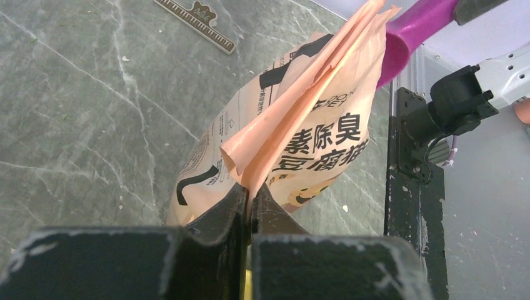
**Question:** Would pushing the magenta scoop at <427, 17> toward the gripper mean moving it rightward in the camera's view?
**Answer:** no

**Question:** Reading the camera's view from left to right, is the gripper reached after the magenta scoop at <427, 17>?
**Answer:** no

